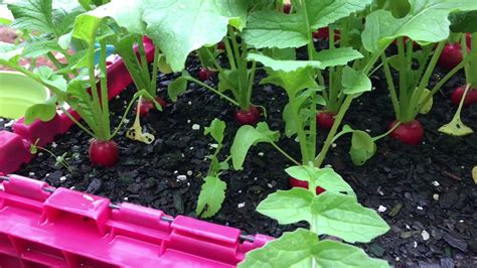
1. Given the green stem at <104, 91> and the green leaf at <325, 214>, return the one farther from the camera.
the green stem
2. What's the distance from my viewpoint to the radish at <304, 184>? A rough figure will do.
63 cm
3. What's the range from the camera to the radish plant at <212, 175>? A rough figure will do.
63 cm
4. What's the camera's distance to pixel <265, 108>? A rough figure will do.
73 cm
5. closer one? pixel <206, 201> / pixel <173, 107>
pixel <206, 201>
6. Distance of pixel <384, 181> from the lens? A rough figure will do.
65 cm
